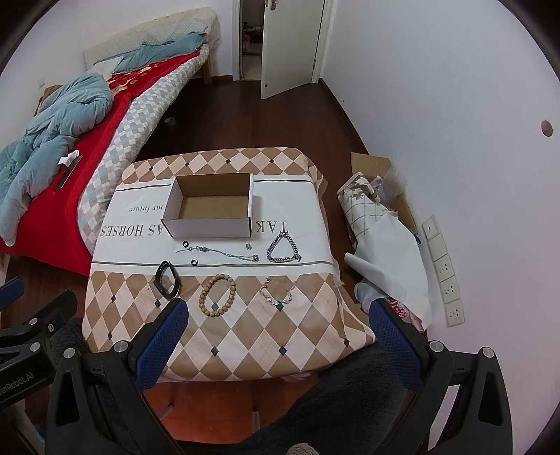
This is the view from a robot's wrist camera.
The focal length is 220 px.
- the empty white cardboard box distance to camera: 490mm.
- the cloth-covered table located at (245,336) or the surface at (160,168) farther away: The surface at (160,168).
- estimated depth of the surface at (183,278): 403mm.
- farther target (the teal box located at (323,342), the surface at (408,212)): Not in the image.
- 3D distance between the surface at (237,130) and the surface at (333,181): 771mm.
